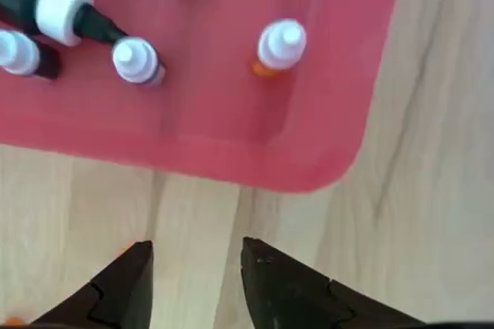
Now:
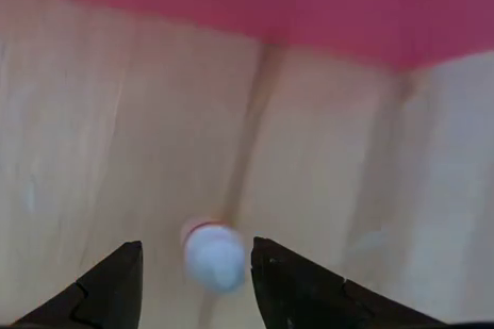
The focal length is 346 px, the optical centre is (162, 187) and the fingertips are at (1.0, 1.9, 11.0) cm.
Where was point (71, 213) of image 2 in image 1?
[51, 252]
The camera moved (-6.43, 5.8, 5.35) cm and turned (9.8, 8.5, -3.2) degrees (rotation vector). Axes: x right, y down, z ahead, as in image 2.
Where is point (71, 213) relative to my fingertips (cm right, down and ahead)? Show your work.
Match in image 1: (51, 252)
Lens distortion: small
Without the rotation = (51, 252) rotated by (-9.8, -8.5, 3.2) degrees = (-22, 314)
Parallax in y = 314 − 213 = 101 px
Pixels from centre = 314 − 187 = 127 px
Depth = (focal length × move down − pixels from centre × move ahead) ÷ parallax = (346 × 5.8 − 127 × 5.35) ÷ 101 = (2006.8 − 679.45) ÷ 101 = 1327.35 ÷ 101 = 13.1 cm
Right of the camera = (x − centre x) × depth ÷ focal length = (71 − 162) × 13.1 ÷ 346 = -3.4 cm
Down from the camera = (y − centre y) × depth ÷ focal length = (213 − 187) × 13.1 ÷ 346 = 1.0 cm
Offset = (right, down, depth) − fingertips = (-3.4, 1.0, 13.1) − (1.0, 1.9, 11.0) = (-4.4, -0.9, 2.1) cm
If I closed now, would that point be between the fingertips? no
